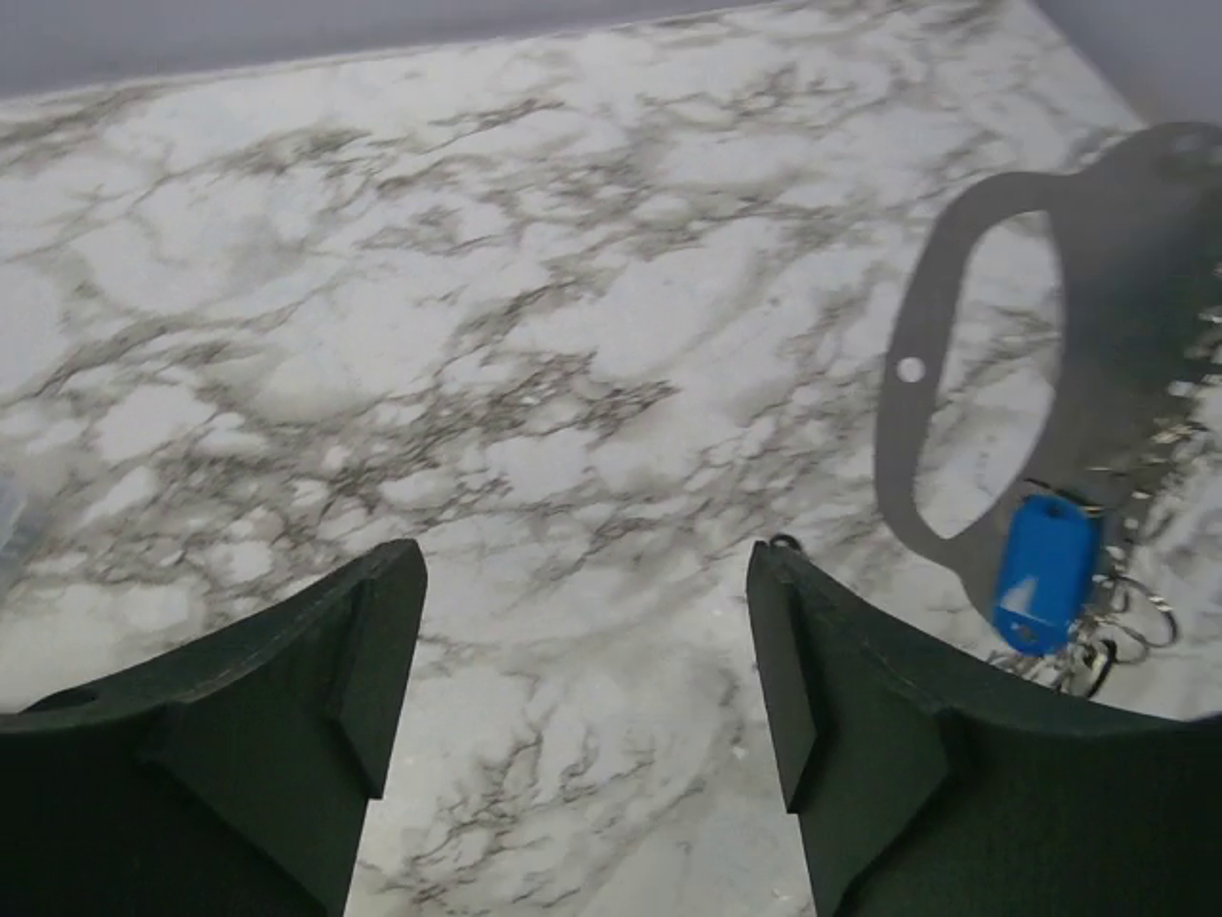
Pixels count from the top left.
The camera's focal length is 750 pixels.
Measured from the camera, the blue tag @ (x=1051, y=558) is 21.6 centimetres away.
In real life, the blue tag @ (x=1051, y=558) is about 5.0 centimetres long.
